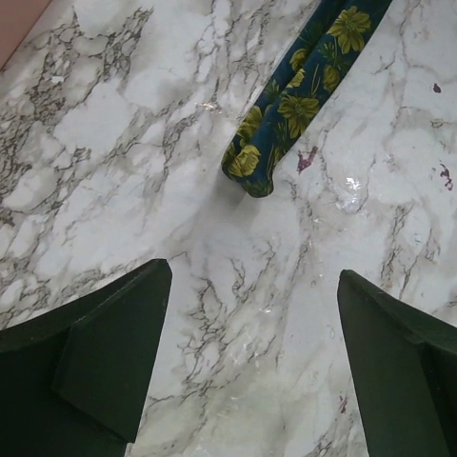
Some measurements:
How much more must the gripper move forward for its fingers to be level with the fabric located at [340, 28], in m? about 0.243 m
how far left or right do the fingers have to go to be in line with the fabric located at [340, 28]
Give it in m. right: 0.071 m
